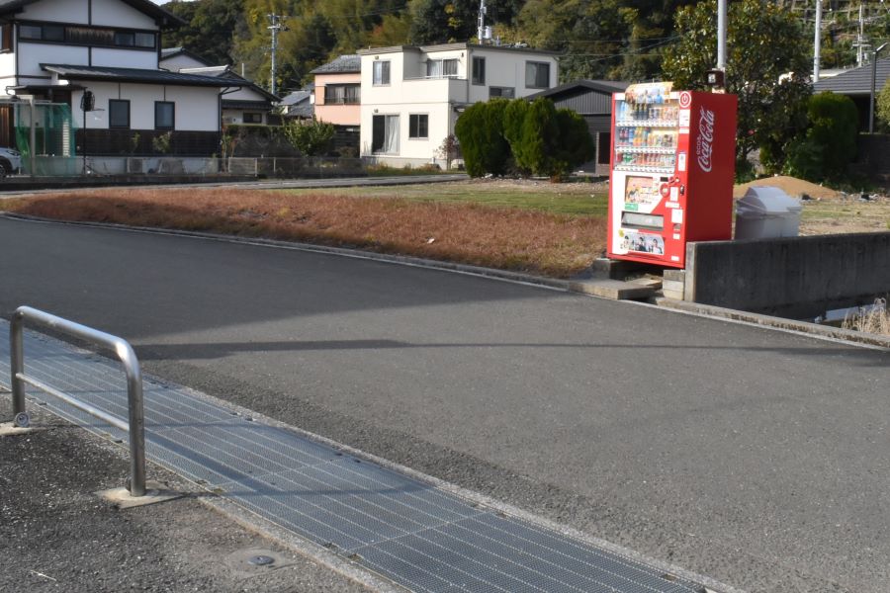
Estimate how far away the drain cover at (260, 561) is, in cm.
465.6
